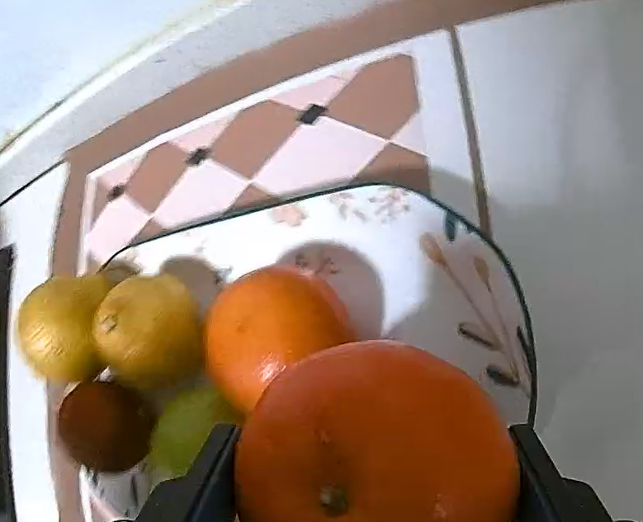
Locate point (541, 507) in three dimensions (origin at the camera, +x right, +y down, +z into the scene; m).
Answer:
(0.038, 0.043, 0.076)

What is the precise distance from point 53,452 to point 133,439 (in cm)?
16.0

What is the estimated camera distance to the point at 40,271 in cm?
39.6

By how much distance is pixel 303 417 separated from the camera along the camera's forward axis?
0.09m

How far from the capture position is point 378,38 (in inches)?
10.36

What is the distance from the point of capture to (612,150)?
18.9cm

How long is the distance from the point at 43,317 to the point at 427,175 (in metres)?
0.21

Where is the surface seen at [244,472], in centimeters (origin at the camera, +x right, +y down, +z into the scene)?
(-1.5, 4.0, 9.2)

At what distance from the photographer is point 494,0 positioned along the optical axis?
23.2 centimetres

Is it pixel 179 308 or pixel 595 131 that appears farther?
pixel 179 308

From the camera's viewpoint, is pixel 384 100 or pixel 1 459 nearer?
pixel 384 100

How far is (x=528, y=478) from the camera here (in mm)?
84

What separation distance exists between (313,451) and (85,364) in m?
0.21

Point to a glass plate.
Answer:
(491, 254)

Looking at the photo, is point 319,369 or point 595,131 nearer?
point 319,369

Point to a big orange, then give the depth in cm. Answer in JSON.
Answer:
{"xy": [375, 477], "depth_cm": 8.0}

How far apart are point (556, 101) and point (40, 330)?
28.2cm

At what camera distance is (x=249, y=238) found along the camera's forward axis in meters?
0.25

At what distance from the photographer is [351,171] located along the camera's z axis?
0.829ft
